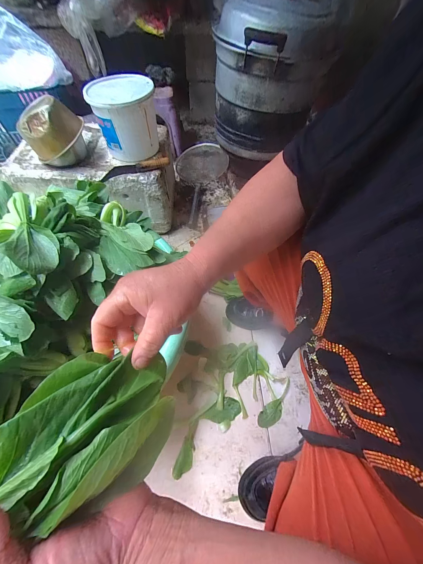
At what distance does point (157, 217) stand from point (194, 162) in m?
0.511

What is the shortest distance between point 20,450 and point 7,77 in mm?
1438

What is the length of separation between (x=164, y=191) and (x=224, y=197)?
356 millimetres

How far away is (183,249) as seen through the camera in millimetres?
865

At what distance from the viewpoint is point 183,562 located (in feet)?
0.460

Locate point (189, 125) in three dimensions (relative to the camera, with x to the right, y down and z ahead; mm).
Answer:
(-125, -894, 1303)

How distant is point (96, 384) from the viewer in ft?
0.629

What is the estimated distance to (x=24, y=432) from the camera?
0.525ft

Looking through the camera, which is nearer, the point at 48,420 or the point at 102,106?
the point at 48,420

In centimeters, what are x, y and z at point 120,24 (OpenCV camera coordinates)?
(-37.3, -104.8, 93.0)

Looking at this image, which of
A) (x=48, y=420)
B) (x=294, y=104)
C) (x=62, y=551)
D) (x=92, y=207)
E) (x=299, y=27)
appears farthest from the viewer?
(x=294, y=104)

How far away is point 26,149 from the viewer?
0.720 metres

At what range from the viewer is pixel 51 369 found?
0.378 metres

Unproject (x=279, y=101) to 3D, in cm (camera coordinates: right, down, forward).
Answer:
(19.9, -53.2, 67.4)

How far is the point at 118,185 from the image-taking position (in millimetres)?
711

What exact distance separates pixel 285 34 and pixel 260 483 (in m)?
1.020

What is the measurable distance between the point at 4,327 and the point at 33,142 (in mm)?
575

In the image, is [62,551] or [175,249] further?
[175,249]

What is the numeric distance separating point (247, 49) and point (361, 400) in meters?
0.797

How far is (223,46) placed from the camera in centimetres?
61.8

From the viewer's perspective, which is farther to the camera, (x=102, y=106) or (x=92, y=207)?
(x=102, y=106)

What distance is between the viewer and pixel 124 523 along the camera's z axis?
14.9cm

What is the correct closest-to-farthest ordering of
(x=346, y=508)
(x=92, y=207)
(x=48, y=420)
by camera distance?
(x=48, y=420) < (x=346, y=508) < (x=92, y=207)
